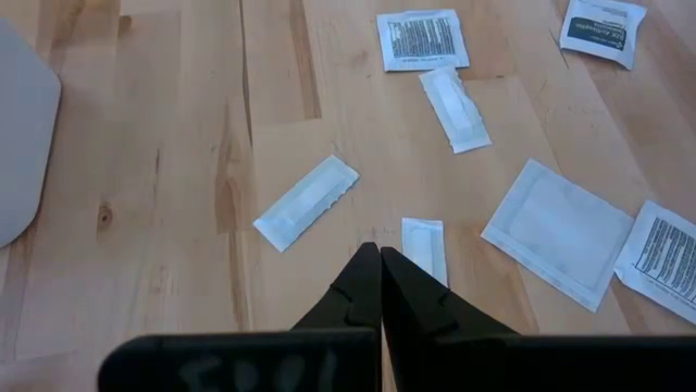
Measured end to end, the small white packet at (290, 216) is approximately 6.0 cm.
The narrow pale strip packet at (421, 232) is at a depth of 18.8 cm.
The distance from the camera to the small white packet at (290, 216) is 19.1 cm.
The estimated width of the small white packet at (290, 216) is 2.2 cm.
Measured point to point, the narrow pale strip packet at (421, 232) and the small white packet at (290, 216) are 7.1 cm apart.
